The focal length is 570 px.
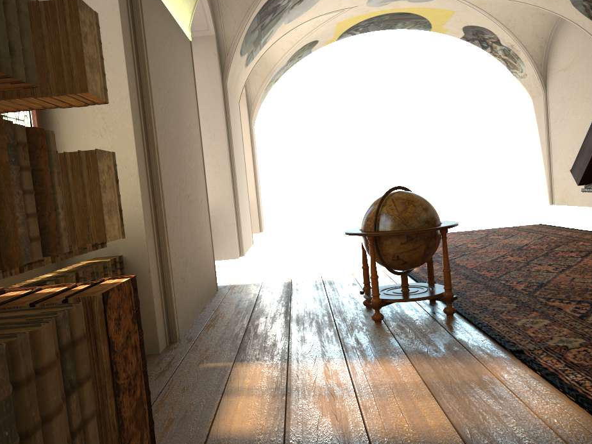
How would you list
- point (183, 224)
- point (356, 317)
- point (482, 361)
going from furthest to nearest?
point (183, 224)
point (356, 317)
point (482, 361)

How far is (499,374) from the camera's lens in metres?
4.23

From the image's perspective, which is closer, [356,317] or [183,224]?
[356,317]

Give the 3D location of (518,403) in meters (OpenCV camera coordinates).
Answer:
(1.44, 1.18, 3.67)

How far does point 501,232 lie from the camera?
44.7 feet

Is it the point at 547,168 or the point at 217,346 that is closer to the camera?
the point at 217,346

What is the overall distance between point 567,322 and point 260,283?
5206mm

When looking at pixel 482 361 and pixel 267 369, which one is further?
pixel 267 369

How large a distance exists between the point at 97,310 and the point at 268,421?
248 cm

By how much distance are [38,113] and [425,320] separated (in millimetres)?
4387

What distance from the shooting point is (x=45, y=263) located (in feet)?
13.0

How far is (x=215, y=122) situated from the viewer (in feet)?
43.9

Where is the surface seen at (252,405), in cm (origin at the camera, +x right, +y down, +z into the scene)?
(-31, 132, 406)

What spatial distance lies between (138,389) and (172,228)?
4810 mm

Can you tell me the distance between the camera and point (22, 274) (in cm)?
491

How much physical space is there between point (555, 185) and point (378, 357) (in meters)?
19.0

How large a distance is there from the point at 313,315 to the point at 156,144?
267 centimetres

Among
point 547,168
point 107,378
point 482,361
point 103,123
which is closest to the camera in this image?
point 107,378

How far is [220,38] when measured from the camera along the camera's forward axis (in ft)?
44.2

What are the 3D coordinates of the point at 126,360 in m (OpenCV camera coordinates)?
(-0.50, 0.41, 1.66)

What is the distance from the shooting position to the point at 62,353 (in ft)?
4.31

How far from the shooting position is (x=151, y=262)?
18.8ft

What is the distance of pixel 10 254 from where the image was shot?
3.57 ft
